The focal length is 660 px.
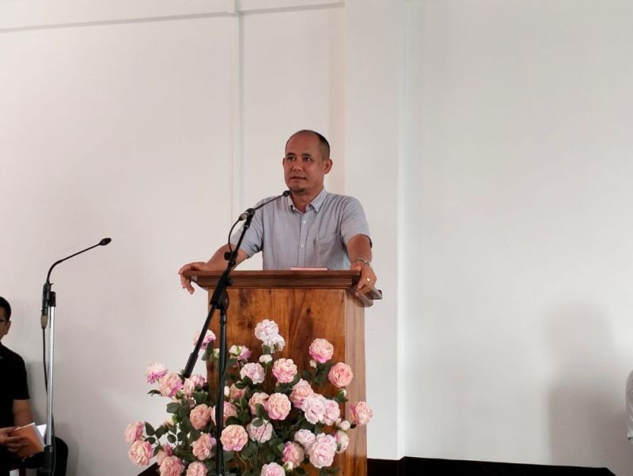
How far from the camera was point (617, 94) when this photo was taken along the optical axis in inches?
156

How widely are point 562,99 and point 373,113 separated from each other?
3.75 ft

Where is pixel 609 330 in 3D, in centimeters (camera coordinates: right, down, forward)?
(171, 54, 388)

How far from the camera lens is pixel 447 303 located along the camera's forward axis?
408 centimetres

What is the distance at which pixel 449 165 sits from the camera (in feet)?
13.6

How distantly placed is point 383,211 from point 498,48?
48.9 inches

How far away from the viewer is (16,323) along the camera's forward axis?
4676 mm

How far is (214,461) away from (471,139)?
275 cm

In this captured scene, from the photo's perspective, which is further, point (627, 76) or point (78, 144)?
point (78, 144)

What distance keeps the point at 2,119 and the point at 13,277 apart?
1142 millimetres

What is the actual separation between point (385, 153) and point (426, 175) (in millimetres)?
304

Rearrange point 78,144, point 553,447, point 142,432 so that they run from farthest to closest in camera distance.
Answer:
point 78,144 > point 553,447 > point 142,432

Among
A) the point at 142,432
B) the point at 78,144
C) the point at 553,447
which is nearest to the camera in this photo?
the point at 142,432

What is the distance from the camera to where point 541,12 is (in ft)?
13.3

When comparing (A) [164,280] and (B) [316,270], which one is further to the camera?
(A) [164,280]

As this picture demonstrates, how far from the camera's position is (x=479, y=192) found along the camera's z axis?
4090 millimetres

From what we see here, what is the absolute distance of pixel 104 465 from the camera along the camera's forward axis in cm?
449

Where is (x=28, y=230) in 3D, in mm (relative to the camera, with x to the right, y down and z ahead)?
(-2046, -53, 4715)

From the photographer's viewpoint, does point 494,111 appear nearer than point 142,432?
No

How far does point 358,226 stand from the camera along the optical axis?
111 inches

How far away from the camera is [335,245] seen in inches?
114

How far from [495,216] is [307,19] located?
175cm

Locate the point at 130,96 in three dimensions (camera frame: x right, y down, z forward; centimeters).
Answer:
(-129, -98, 459)
